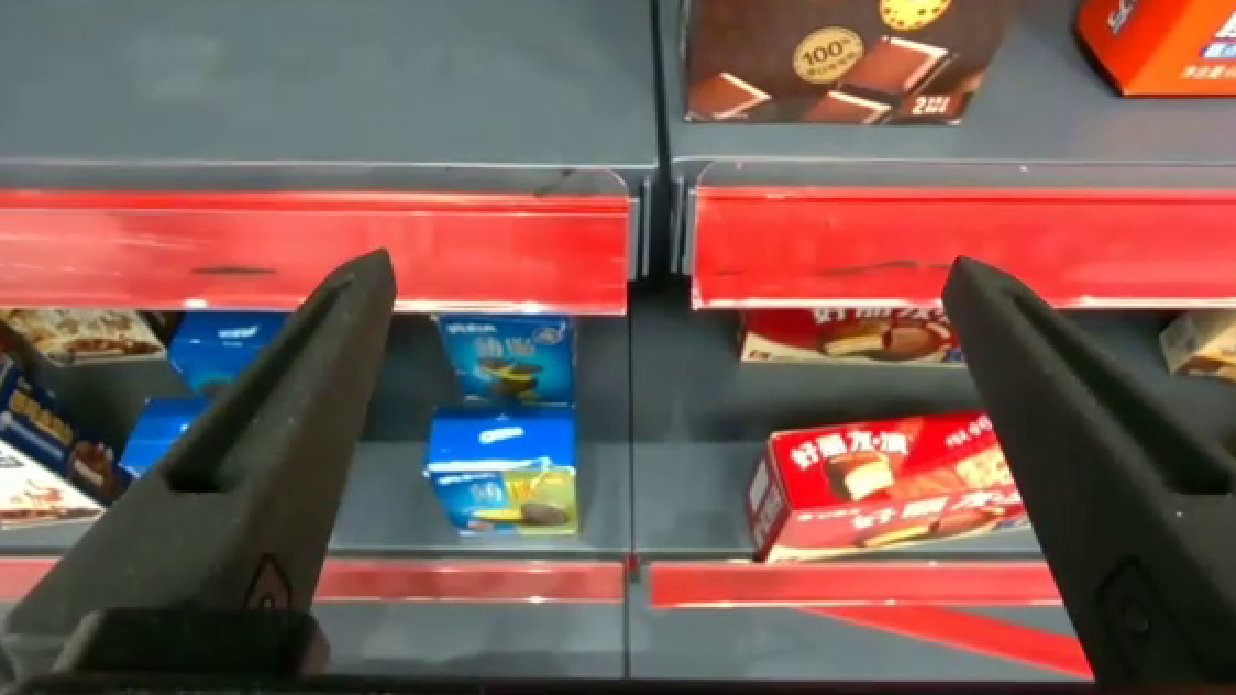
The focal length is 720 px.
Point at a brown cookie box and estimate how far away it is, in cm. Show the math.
Pixel: (869, 3)
Edges: (685, 13), (1012, 13)
Size in pixels = 1012 − 685 = 327 px
Physical size ≈ 9.3 cm
Distance from the camera = focal length × physical size / size in pixels = 720 × 9.3 / 327 = 20.5 cm
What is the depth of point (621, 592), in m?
0.565
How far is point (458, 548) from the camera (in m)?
0.545
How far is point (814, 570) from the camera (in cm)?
55.3
